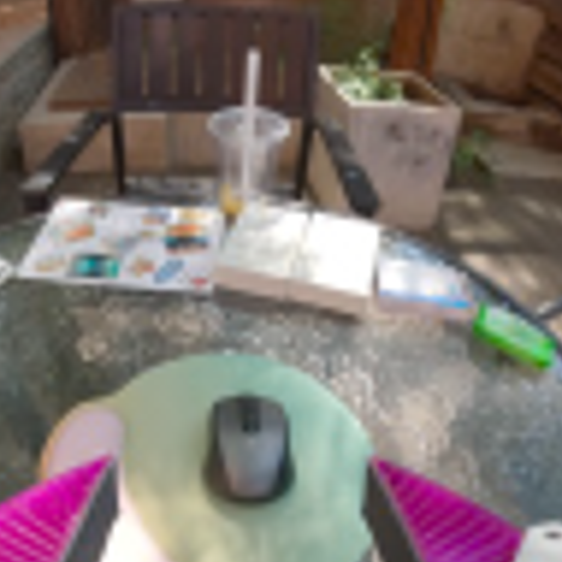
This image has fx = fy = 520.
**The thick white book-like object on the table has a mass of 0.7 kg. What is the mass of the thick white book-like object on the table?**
0.7 kg

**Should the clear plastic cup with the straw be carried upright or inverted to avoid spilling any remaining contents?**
Upright

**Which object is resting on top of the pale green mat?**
Mouse

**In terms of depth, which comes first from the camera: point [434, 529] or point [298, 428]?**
point [434, 529]

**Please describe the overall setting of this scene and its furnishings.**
The scene appears to be an outdoor seating area in daylight, with patches of sunlight on the ground. A table with various items on it occupies the foreground, and a dark slatted armchair stands behind it. A large pale planter containing a green plant is beside the chair.

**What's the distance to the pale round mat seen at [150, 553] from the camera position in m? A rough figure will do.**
0.29 m

